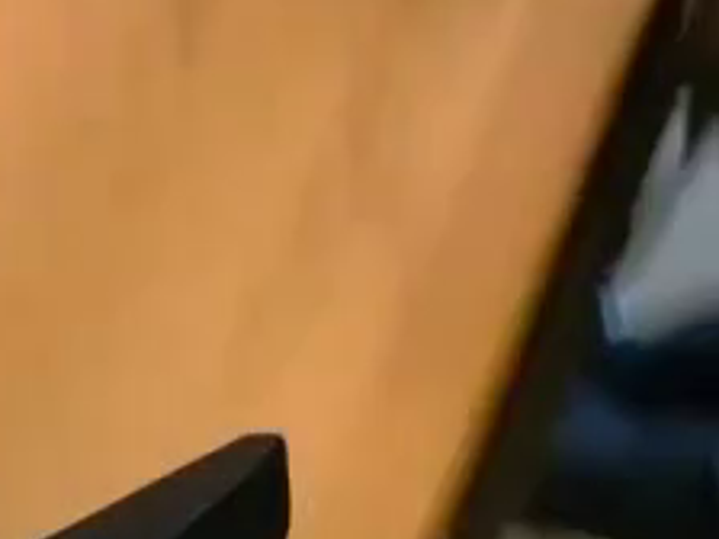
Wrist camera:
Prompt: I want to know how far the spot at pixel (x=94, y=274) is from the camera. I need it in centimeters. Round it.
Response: It's roughly 29 centimeters from the lens.

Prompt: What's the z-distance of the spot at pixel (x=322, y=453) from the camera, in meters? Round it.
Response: Its depth is about 0.33 meters.

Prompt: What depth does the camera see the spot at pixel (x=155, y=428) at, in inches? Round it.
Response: It's 12 inches away.

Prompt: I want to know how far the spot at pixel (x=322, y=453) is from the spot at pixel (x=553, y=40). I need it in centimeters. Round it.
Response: It comes to 16 centimeters.

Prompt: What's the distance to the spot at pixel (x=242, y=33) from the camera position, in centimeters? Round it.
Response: Approximately 31 centimeters.

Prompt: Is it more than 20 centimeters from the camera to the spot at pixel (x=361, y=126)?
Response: Yes.

